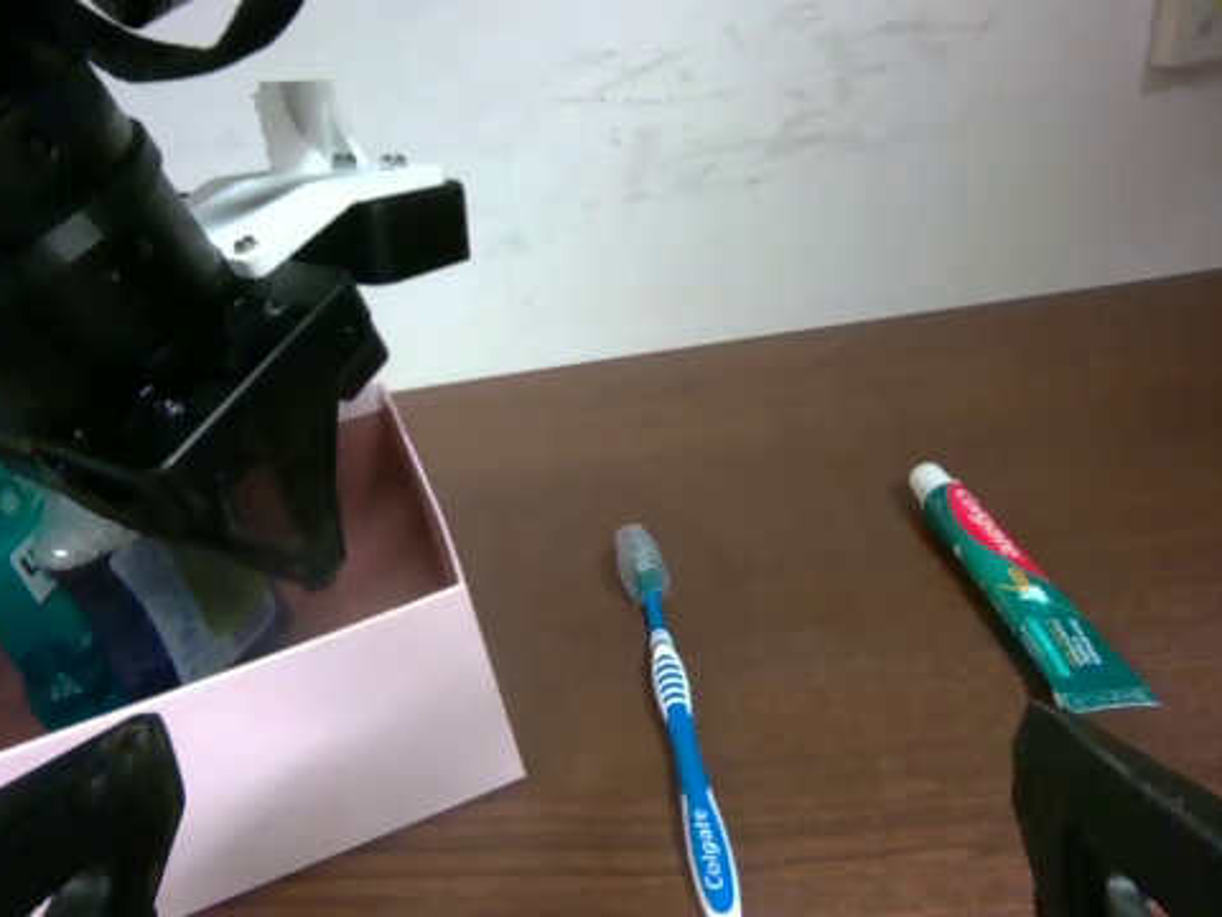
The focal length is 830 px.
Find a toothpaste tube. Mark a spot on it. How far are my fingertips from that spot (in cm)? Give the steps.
Where the fingertips would meet: at (571, 758), depth ≈ 9.5 cm
Toothpaste tube: at (1093, 678), depth ≈ 28.2 cm
Forward = object depth - fingertip depth = 28.2 - 9.5 = 18.7 cm
Right of the fingertips ≈ 18.0 cm
Down from the fingertips ≈ 4.2 cm
Total distance = √(forward² + right² + down²) = √(18.7² + 18.0² + 4.2²) = 26.3 cm
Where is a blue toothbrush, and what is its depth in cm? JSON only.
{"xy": [645, 576], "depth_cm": 36.5}
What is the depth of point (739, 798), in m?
0.278
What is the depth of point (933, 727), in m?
0.289
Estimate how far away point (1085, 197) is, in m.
0.549
